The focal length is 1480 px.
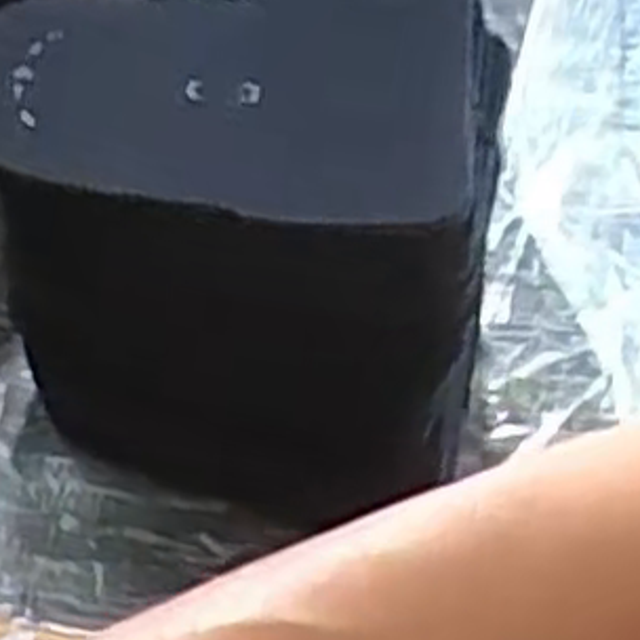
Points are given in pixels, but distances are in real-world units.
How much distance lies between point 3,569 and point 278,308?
129mm

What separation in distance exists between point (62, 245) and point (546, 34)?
0.993ft

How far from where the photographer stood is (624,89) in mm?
627

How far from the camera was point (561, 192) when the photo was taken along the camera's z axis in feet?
1.90

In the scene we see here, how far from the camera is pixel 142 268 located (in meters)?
0.42

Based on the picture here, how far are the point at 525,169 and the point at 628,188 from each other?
4.1 centimetres

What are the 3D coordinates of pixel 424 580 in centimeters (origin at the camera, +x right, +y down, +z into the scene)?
(2.3, 5.8, 32.8)

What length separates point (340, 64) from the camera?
41.7 cm

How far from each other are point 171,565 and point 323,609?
15.1cm

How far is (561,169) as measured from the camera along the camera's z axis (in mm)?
588

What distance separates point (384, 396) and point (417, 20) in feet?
0.36

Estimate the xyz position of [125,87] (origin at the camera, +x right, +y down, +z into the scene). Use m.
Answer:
(-0.055, -0.065, 0.421)

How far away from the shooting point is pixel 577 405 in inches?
20.19

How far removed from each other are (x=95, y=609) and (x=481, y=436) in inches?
5.62

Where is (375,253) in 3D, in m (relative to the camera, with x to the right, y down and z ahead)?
(0.015, -0.017, 0.396)

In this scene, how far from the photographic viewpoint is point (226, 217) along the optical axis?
392 mm

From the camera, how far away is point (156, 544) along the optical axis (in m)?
0.47

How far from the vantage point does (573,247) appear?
561 mm
